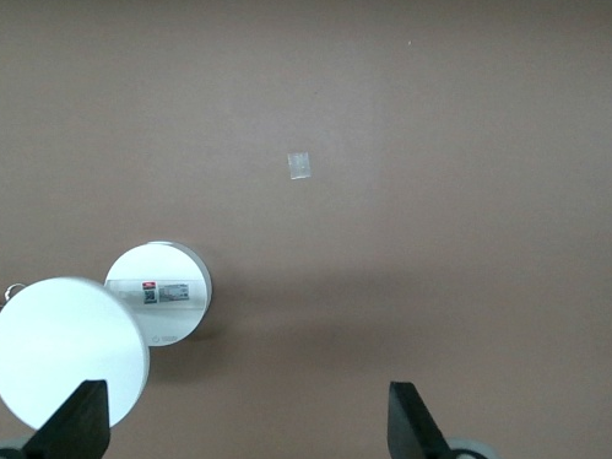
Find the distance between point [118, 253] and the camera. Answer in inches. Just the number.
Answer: 22.0
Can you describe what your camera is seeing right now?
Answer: I'm looking at a plain brownish surface with two white round objects on the left, one partly overlapping the other. The one behind has a printed label on it, and a small clear or whitish square sits on the surface above. Two dark gripper fingers reach in from the bottom edge.
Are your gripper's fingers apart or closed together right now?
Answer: They are apart, with a wide gap between them.
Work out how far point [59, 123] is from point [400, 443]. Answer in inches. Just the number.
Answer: 21.6
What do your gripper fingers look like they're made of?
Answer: They look like they're made of black plastic or rubber.
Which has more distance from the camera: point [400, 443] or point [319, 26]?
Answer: point [319, 26]
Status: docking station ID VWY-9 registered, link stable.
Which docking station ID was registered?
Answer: VWY-9
